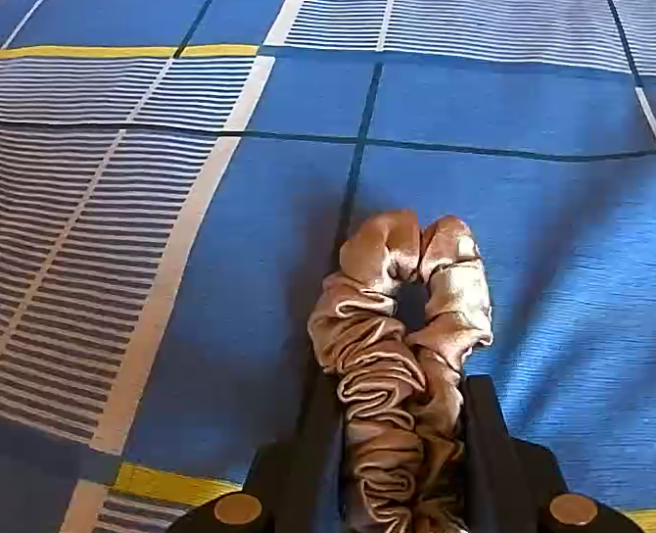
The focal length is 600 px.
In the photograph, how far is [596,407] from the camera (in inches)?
4.69

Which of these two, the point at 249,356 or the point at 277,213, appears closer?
the point at 249,356

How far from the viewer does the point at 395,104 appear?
7.46 inches

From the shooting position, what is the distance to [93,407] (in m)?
0.129

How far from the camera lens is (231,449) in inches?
4.78

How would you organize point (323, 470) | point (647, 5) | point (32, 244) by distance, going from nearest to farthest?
point (323, 470), point (32, 244), point (647, 5)

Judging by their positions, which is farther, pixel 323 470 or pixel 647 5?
pixel 647 5

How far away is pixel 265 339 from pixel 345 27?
0.139m

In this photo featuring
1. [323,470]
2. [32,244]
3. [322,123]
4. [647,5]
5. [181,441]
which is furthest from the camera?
[647,5]

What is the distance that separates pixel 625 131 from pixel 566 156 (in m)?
0.027

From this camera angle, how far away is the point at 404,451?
10.1 centimetres

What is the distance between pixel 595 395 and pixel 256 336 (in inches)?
3.07

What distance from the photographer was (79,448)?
0.401 ft

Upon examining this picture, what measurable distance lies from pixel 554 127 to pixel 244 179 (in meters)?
0.098

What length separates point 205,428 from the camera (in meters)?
0.125

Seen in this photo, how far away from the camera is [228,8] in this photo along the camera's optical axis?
0.781 ft

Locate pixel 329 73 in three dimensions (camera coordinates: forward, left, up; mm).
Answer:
(202, 0, 67)

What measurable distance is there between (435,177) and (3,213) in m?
0.134

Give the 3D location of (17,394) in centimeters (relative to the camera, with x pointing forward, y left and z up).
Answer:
(13.1, 7.7, -3.1)

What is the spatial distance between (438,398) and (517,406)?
1.03 inches

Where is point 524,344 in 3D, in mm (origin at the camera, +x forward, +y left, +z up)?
(132, -44, -18)

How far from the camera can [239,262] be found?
153mm
